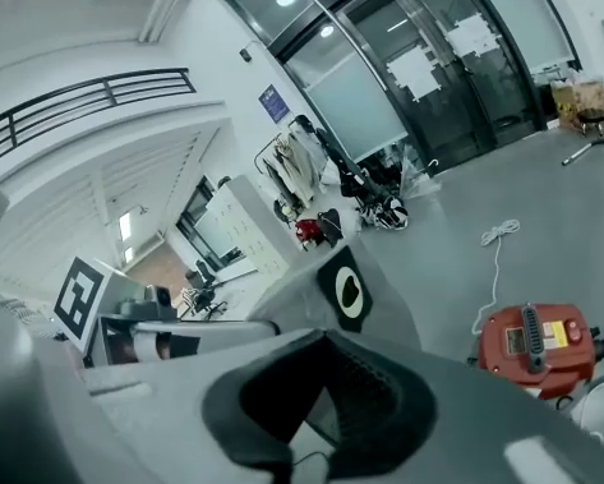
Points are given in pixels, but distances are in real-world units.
pixel (240, 204) to pixel (196, 79) dist	7.7 feet
farther item, pixel (318, 68) vs pixel (187, 244)	pixel (187, 244)
camera range to pixel (298, 146)	6.6 feet
sensor-to-pixel (240, 204) distance	9.7 feet
pixel (307, 217) depth from viewpoint	8.9 feet
